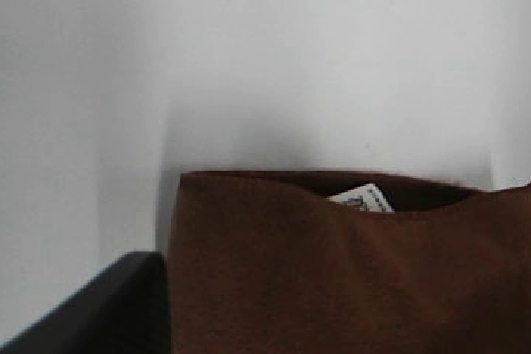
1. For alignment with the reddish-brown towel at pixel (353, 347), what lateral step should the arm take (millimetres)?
About 4mm left.
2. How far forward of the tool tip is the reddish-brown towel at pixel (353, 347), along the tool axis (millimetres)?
About 87mm.
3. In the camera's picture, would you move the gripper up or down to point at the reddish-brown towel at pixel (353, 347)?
Direction: down.
